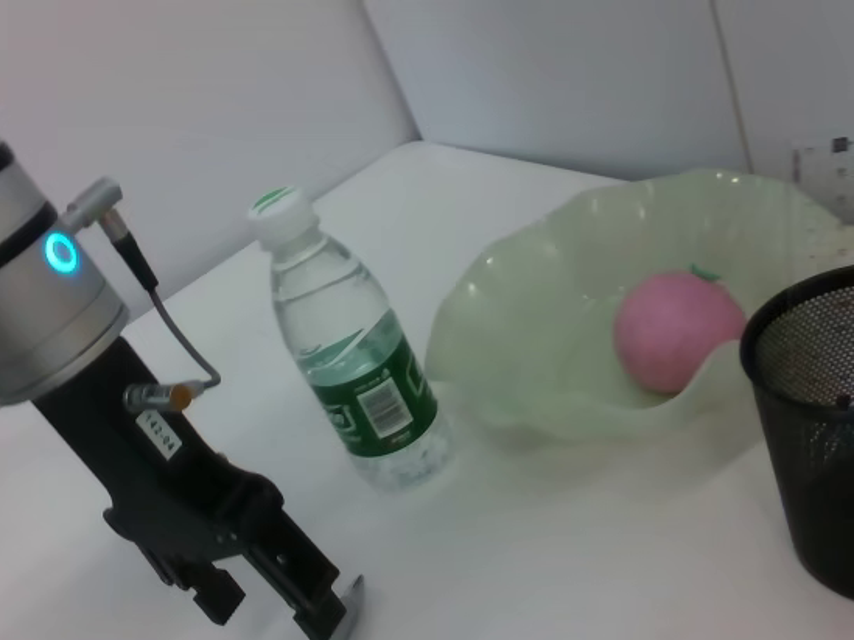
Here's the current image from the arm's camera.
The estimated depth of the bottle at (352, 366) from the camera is 48.7 cm.
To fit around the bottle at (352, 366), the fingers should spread 5.9 cm.
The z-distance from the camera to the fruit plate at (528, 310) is 57.8 cm.
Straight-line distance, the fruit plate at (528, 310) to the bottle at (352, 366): 14.4 cm.
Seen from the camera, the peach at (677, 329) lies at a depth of 46.3 cm.
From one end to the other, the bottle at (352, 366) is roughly 18.2 cm.
